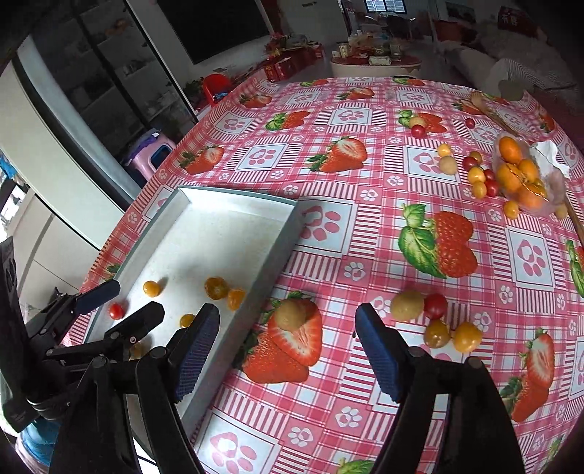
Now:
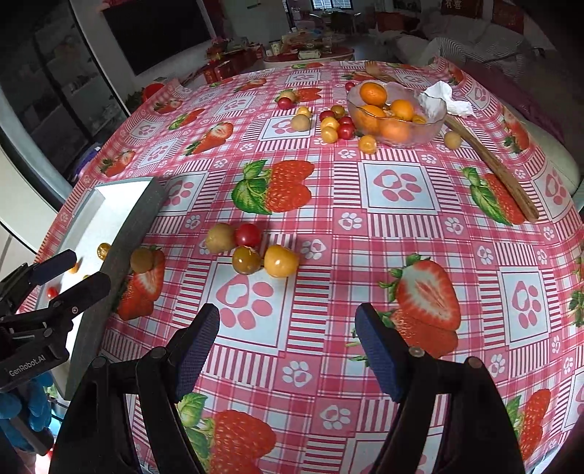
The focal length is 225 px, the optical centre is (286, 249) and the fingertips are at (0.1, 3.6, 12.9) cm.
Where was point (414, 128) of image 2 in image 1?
[546, 202]
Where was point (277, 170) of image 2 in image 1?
[440, 222]
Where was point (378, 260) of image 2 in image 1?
[521, 333]
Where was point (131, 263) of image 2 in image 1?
[279, 318]
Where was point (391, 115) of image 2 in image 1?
[526, 180]
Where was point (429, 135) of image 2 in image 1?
[551, 206]
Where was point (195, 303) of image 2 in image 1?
[371, 374]
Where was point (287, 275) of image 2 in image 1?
[470, 350]
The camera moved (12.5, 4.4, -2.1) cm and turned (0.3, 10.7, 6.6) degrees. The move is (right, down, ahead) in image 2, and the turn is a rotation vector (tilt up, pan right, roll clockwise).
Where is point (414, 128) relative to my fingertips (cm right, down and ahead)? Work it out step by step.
Match in image 1: (546, 202)
Lens distortion: too large to triangulate
Estimated depth ~ 17.4 cm
Right of the camera ~ 12.8 cm
Down from the camera ~ -12.1 cm
Offset = (right, down, depth) - fingertips = (12.8, -12.1, 17.4) - (0.1, 3.6, 12.9) = (12.7, -15.7, 4.5) cm
Between the fingers? no
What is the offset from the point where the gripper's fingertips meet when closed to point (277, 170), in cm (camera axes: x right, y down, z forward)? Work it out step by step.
Match in image 1: (440, 222)
Lens distortion: too large to triangulate
Estimated depth ~ 23.5 cm
Right of the camera ~ -0.9 cm
Down from the camera ~ -8.7 cm
Offset = (right, down, depth) - fingertips = (-0.9, -8.7, 23.5) - (0.1, 3.6, 12.9) = (-1.0, -12.3, 10.6) cm
Between the fingers? no
